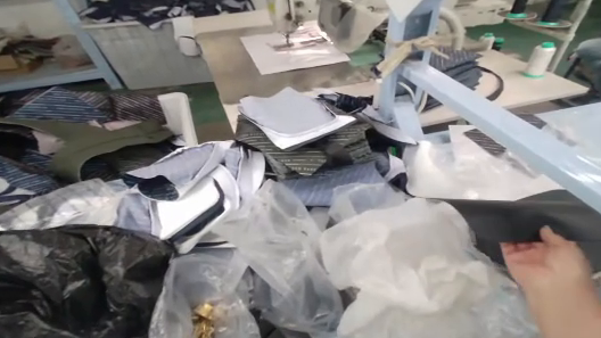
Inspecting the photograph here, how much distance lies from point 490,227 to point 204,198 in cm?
40.3

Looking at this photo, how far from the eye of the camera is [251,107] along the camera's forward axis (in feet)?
2.123

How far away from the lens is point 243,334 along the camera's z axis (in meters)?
0.475

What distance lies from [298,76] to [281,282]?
1290 mm

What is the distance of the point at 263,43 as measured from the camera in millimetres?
1485

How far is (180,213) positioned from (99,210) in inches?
7.88

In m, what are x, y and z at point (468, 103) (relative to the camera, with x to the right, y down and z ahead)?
(0.271, -0.143, 0.574)

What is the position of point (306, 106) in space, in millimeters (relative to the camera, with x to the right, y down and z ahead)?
(10, -154, 650)

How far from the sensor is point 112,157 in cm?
102.4

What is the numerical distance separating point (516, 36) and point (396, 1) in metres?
1.176

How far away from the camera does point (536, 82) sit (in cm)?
110.7

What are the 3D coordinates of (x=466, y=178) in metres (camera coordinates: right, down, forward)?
(0.328, 0.023, 0.717)

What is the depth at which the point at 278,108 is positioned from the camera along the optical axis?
0.648 metres

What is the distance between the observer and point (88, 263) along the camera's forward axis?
1.608 ft

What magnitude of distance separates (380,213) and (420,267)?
102 mm

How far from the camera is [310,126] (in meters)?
0.603

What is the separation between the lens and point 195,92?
3.165 meters
